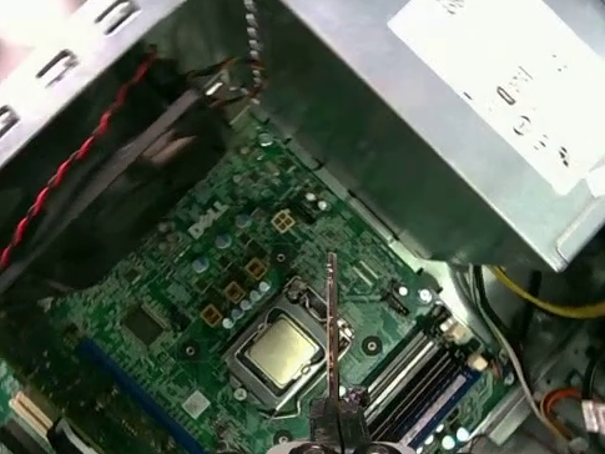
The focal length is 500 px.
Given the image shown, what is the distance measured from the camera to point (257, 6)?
0.17 m

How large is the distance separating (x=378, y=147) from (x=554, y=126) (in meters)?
0.06

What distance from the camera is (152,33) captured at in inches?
5.57

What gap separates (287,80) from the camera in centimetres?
21.9

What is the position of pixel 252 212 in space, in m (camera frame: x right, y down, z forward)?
(-0.029, -0.008, 0.292)

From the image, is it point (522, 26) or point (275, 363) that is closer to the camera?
point (522, 26)

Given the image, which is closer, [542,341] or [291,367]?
[291,367]

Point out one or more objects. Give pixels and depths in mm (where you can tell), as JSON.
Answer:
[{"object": "power supply", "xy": [470, 81], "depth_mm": 157}, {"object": "socket", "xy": [280, 352], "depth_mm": 284}, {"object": "ram", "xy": [333, 337]}]

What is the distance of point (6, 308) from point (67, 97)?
0.511 feet

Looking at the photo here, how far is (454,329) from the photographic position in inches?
11.37

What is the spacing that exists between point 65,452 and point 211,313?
9.9cm

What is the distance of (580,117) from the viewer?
6.24 inches

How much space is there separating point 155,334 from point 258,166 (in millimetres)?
115

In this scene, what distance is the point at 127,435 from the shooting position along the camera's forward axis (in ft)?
0.78

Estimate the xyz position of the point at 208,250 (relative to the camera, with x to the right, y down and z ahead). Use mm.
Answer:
(-55, 14, 291)

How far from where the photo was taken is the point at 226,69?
0.770ft

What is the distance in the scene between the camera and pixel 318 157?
0.29 m
